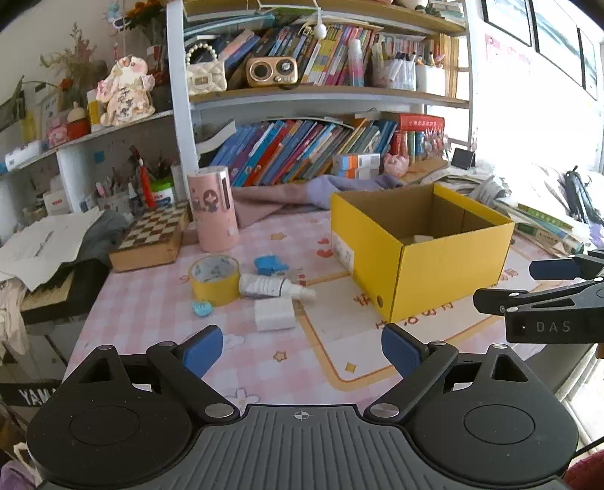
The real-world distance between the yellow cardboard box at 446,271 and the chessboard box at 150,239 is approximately 53 centimetres.
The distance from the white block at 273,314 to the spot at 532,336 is 29 centimetres.
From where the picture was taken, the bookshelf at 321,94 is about 69 centimetres away.
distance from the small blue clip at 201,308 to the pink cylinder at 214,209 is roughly 21 centimetres
